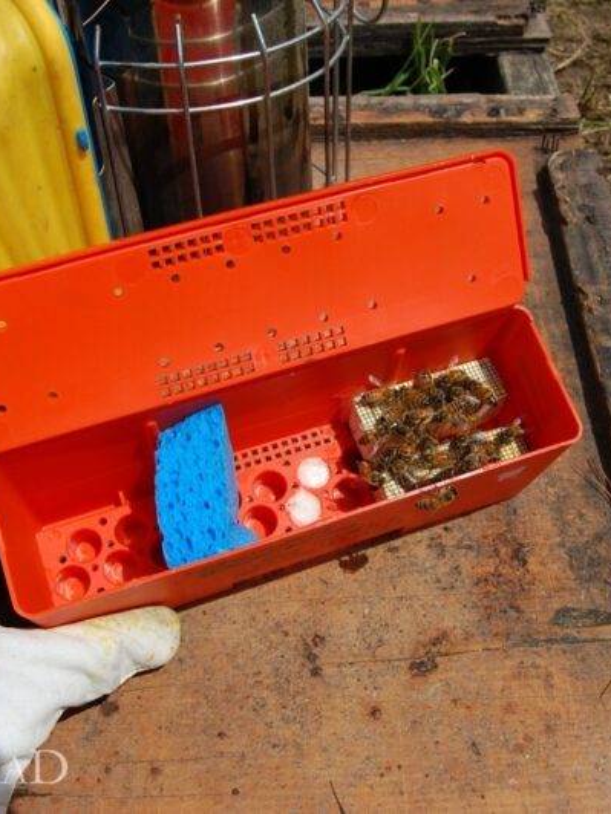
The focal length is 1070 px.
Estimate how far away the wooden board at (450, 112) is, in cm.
64.5
